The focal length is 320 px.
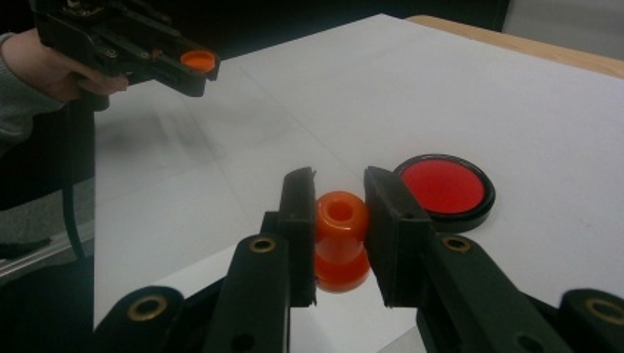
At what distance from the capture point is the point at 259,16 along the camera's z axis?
578mm

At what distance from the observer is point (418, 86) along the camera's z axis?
36.2 cm

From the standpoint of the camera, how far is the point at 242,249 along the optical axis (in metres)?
0.068

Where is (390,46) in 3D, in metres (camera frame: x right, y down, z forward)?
(0.114, -0.188, 0.460)

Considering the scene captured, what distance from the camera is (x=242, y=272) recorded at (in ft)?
0.199

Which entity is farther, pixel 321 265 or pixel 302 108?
pixel 302 108

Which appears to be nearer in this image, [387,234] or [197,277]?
[387,234]

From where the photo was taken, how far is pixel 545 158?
24.9 cm

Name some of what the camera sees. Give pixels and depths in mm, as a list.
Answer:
- cap [197, 59]: 263 mm

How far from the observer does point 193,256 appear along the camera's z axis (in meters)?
0.215

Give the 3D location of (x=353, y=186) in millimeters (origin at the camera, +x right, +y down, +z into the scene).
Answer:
(33, 8, 251)

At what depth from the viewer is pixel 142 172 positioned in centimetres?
29.4

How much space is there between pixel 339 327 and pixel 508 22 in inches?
69.89

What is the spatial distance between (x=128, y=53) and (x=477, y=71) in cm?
36.0

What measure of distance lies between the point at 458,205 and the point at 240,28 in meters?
0.511

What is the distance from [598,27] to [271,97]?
151.7cm

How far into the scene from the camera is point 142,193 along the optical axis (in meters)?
0.273

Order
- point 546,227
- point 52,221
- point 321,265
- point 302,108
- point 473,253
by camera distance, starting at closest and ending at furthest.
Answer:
point 473,253, point 321,265, point 546,227, point 302,108, point 52,221
